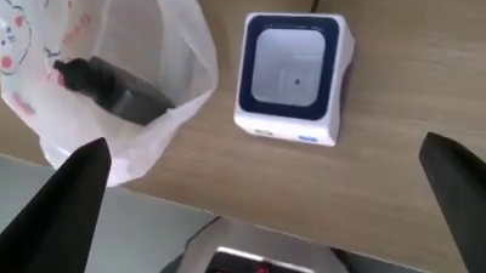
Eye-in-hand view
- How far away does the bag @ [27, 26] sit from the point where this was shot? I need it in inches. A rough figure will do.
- That's 16 in.
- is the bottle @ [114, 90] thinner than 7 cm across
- Yes.
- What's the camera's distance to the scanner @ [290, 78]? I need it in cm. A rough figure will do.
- The camera is 36 cm from the scanner @ [290, 78].
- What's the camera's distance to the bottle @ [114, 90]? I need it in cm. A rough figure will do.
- I'd estimate 38 cm.
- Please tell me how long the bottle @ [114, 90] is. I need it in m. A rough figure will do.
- It's about 0.11 m long.
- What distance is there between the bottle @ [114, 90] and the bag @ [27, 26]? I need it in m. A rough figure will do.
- That's roughly 0.12 m.
